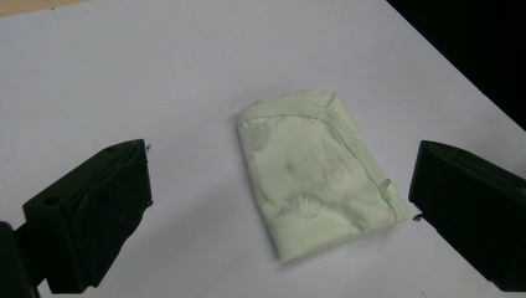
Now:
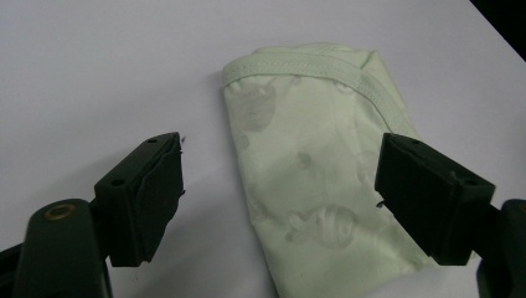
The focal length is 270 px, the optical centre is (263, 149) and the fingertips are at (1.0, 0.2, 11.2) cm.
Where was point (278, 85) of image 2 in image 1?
[271, 122]
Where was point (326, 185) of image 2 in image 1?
[303, 181]
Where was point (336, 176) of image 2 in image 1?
[309, 176]
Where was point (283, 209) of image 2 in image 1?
[276, 196]
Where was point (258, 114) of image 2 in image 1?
[259, 141]
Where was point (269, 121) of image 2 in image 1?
[266, 144]
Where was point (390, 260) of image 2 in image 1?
[343, 225]
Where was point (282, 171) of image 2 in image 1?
[275, 174]
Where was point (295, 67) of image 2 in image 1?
[281, 110]
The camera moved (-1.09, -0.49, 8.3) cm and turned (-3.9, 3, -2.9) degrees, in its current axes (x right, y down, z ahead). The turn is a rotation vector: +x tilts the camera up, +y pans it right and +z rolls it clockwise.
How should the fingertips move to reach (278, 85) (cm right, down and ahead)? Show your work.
In image 1: (271, 122)
Lens distortion: small
Corrected for the turn = (271, 122) rotated by (3.9, -3, 2.9) degrees = (259, 103)
Parallax in x = 259 − 278 = -19 px
Pixels from centre = 259 − 263 = -4 px
Depth = (focal length × move right − pixels from centre × move ahead) ÷ parallax = (270 × (-1.09) − (-4) × 8.3) ÷ (-19) = (-294.3 − (-33.2)) ÷ (-19) = -261.1 ÷ (-19) = 13.7 cm
Right of the camera = (x − centre x) × depth ÷ focal length = (278 − 263) × 13.7 ÷ 270 = 0.8 cm
Down from the camera = (y − centre y) × depth ÷ focal length = (85 − 149) × 13.7 ÷ 270 = -3.2 cm
Offset = (right, down, depth) − fingertips = (0.8, -3.2, 13.7) − (1.0, 0.2, 11.2) = (-0.2, -3.4, 2.5) cm
Between the fingers? no
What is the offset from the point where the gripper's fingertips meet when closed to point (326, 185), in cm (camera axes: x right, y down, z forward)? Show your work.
In image 1: (303, 181)
Lens distortion: small
Corrected for the turn = (303, 181) rotated by (3.9, -3, 2.9) degrees = (287, 164)
Parallax in x = 287 − 326 = -39 px
Pixels from centre = 287 − 263 = 24 px
Depth = (focal length × move right − pixels from centre × move ahead) ÷ parallax = (270 × (-1.09) − 24 × 8.3) ÷ (-39) = (-294.3 − 199.2) ÷ (-39) = -493.5 ÷ (-39) = 12.7 cm
Right of the camera = (x − centre x) × depth ÷ focal length = (326 − 263) × 12.7 ÷ 270 = 3.0 cm
Down from the camera = (y − centre y) × depth ÷ focal length = (185 − 149) × 12.7 ÷ 270 = 1.7 cm
Offset = (right, down, depth) − fingertips = (3.0, 1.7, 12.7) − (1.0, 0.2, 11.2) = (2.0, 1.5, 1.5) cm
Between the fingers? no
